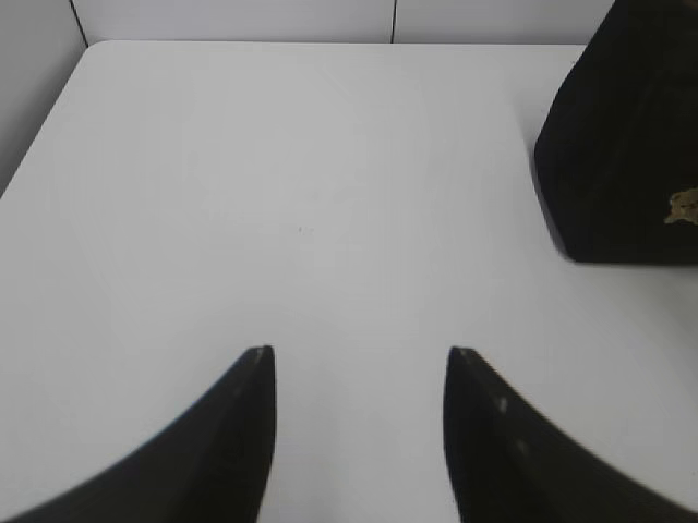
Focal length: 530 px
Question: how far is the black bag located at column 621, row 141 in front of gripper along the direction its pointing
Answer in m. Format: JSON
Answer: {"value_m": 0.274}

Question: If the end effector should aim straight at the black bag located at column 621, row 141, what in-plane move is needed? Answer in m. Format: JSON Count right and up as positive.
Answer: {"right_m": 0.183, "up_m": 0.005}

